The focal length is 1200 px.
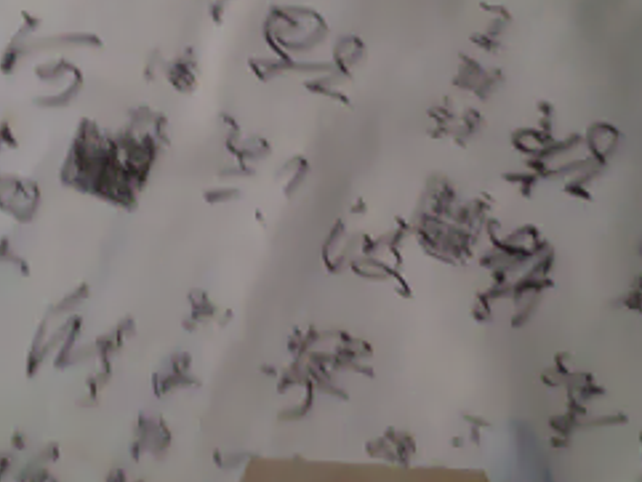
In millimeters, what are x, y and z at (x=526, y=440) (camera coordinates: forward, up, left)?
(492, -82, -85)

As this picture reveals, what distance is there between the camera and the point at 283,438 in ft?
1.63

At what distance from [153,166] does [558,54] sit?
166 mm

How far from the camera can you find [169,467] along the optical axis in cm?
50.2

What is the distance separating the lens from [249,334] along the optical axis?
19.36 inches

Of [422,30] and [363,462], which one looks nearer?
[422,30]

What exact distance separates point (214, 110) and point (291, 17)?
0.05m

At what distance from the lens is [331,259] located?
0.48 meters

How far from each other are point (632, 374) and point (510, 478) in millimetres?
68

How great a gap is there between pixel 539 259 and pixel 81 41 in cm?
20.0

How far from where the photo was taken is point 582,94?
469 millimetres

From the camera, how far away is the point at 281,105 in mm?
475

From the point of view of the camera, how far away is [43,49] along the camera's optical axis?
0.48 m

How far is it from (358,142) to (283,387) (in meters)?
0.10

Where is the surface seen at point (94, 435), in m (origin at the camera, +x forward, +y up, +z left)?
(0.501, -0.080, 0.093)

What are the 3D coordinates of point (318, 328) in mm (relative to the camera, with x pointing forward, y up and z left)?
(490, -36, 1)

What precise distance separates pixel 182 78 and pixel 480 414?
18.1 centimetres

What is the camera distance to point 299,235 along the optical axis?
484mm

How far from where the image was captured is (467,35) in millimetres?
468
